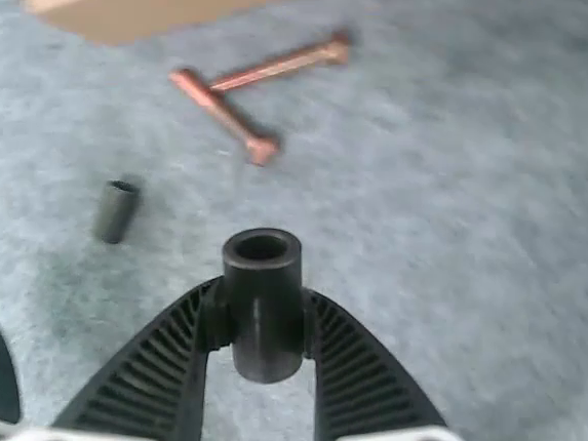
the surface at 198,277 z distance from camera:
28.0 cm
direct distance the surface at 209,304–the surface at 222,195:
16.1 cm
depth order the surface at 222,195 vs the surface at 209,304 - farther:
the surface at 222,195
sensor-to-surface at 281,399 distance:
28.4 cm
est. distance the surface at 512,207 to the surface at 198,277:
18.2 cm
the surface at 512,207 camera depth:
24.8 cm
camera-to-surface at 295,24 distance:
25.1 cm
